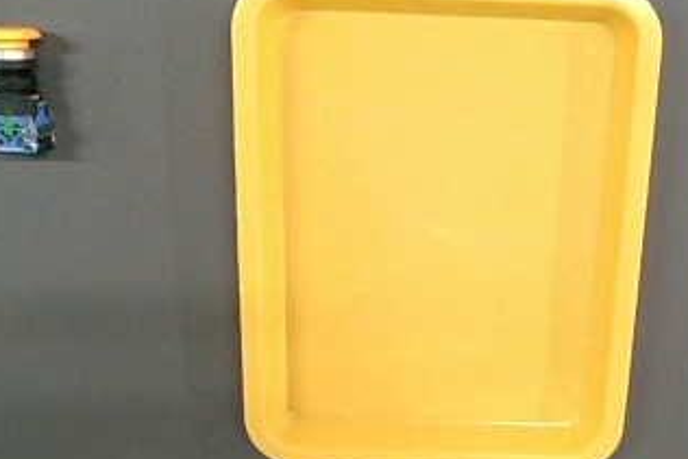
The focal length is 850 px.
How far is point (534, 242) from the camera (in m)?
0.582
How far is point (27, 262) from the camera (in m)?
0.584
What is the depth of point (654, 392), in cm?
61.6
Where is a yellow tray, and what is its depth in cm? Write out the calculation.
Position in the image: (447, 129)
Edge pixels: (237, 216), (642, 226)
Span in pixels = √((642 − 237)² + (226 − 216)²) = 405 px
True span ≈ 26.5 cm
Distance from the camera = focal length × true span ÷ span in pixels = 850 × 26.5 ÷ 405 = 55.6 cm
